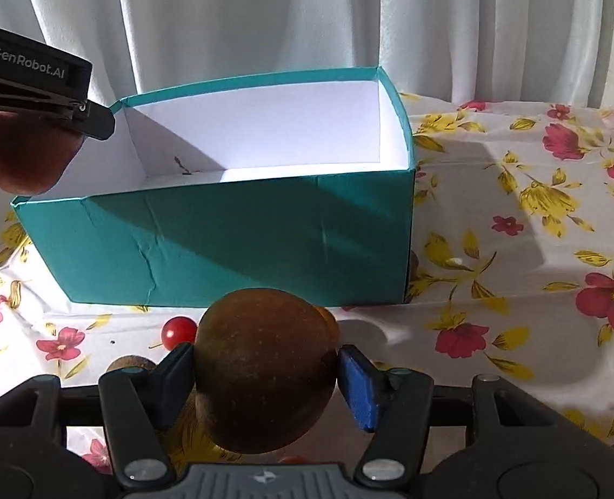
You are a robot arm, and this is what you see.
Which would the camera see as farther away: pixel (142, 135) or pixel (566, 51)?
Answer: Pixel (566, 51).
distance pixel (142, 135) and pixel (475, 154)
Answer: 0.386 m.
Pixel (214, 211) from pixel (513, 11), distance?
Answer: 0.542 m.
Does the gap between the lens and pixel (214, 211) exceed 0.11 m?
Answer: Yes.
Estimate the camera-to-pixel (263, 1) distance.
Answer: 0.460 m.
